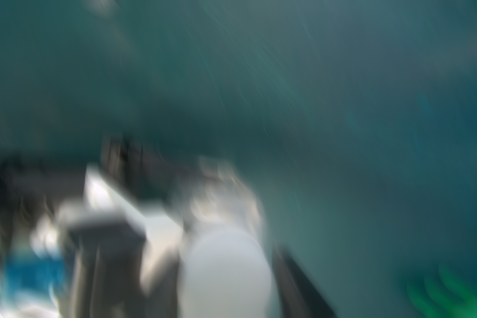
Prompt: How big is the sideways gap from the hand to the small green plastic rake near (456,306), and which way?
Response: right: 11.6 in

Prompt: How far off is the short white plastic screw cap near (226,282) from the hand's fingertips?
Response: 0.3 in

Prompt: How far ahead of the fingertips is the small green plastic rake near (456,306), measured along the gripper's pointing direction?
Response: 3.4 in

